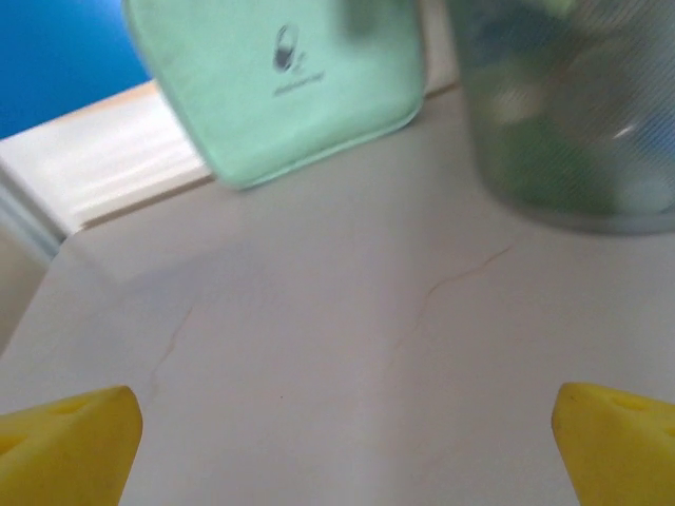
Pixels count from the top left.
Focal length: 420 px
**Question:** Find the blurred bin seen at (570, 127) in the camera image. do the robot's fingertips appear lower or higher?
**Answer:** lower

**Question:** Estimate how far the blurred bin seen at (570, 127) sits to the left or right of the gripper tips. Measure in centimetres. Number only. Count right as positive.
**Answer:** 13.7

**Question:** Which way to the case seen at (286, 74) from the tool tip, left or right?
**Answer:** left

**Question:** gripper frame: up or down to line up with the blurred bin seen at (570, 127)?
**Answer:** up

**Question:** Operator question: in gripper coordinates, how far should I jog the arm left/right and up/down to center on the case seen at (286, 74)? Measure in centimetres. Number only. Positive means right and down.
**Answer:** [-5.6, -5.4]

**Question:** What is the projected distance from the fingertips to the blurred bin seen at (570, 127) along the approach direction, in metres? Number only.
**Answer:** 0.189

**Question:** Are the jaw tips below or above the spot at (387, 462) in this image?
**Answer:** above

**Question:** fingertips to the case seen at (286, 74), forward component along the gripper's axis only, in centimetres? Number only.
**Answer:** 37.8

